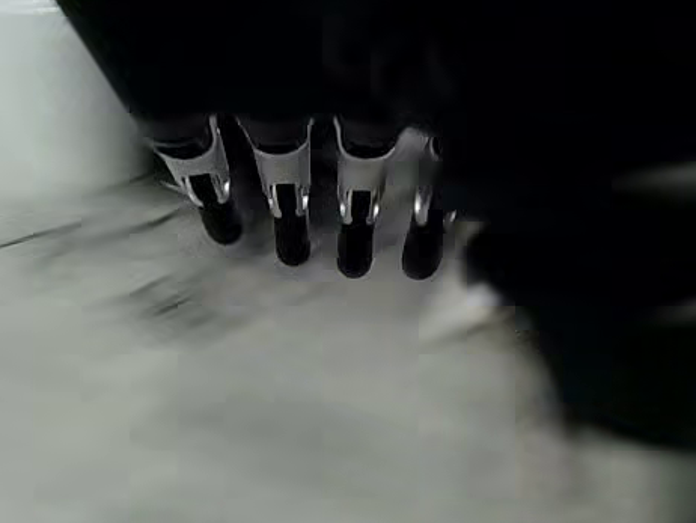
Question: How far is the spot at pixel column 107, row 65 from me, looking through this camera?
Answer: 7.1 centimeters

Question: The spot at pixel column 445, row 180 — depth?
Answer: 6.3 centimeters

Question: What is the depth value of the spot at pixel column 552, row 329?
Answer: 8.8 centimeters

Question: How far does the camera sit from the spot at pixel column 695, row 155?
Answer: 5.6 centimeters

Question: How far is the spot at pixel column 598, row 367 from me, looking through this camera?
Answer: 8.7 centimeters

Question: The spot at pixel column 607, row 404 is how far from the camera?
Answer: 8.8 centimeters

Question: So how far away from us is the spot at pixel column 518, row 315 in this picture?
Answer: 8.7 centimeters

